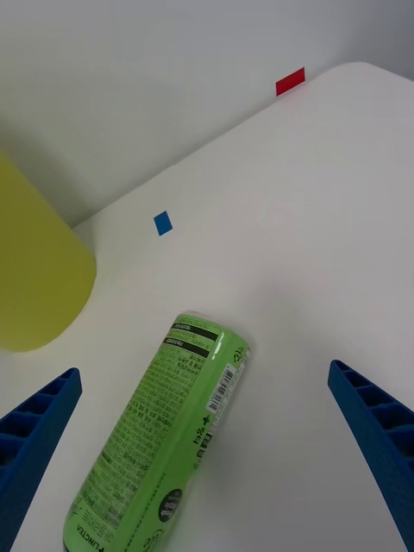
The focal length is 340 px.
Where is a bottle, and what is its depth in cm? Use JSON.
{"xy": [159, 439], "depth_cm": 21.1}
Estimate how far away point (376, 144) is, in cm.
35.4
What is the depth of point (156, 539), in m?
0.204
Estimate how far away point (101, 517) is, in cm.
19.6
